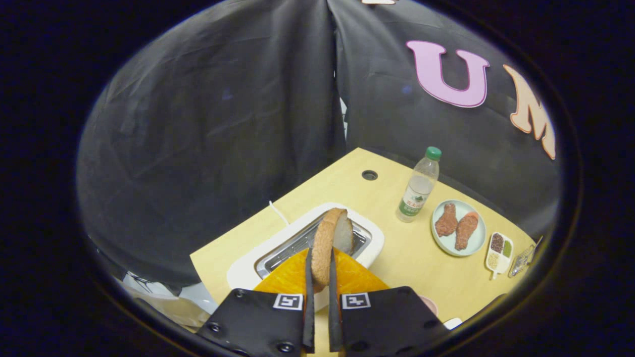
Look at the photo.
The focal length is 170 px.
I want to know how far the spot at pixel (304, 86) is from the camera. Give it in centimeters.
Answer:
54.5 centimeters.
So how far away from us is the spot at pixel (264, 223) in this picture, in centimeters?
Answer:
40.6 centimeters.
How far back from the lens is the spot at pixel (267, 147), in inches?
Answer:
23.3 inches.
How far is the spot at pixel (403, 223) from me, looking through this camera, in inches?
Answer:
14.7 inches.
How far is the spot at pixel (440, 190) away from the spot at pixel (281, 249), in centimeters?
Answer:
53.2 centimeters.
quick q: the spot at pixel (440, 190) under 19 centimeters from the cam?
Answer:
No.
